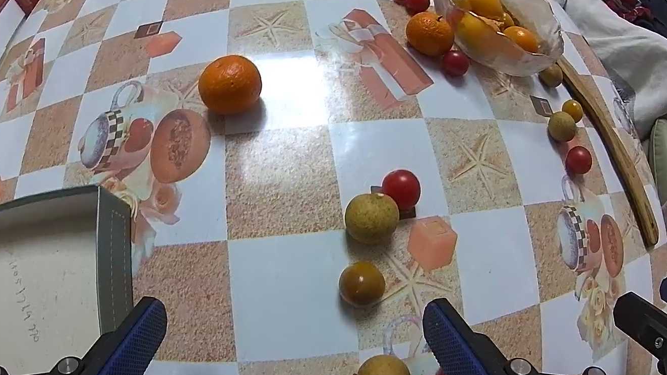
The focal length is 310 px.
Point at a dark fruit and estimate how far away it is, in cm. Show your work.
Position in the image: (362, 283)
Endpoints: (339, 295), (382, 274)
Size in the image = sqrt((382 - 339)^2 + (295 - 274)^2) = 48 px
Actual size: about 2.3 cm
Depth = focal length * actual size / size in the image = 310 * 2.3 / 48 = 14.9 cm
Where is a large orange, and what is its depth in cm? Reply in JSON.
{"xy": [229, 84], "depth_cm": 16.2}
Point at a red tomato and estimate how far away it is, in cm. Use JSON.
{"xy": [401, 189], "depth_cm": 15.3}
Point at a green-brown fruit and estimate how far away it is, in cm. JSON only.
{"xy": [372, 217], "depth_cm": 14.3}
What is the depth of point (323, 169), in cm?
17.6
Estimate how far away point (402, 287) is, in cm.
15.6
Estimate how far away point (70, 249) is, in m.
0.161
